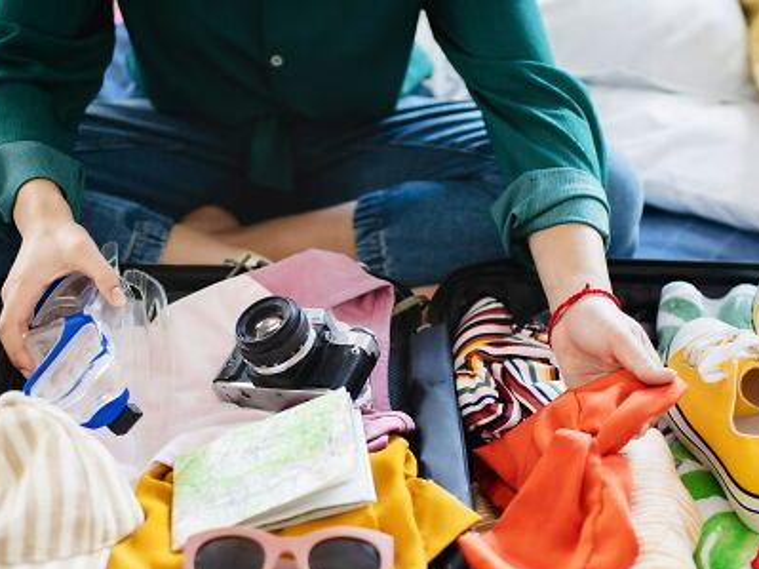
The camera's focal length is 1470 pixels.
Tell me the actual length of the black camera. I need it in millimetres. Roughly is fine. Answer in JSON.
Answer:
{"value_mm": 120}
Find the distance between the pink sunglasses located at (288, 562) and the yellow sneaker located at (744, 423). I need it in millimetres. Roughly is fine. Answer in JSON.
Answer:
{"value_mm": 410}
What's the depth to the black camera in millimetres? Roughly is fine. Answer in JSON.
Answer:
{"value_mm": 1123}
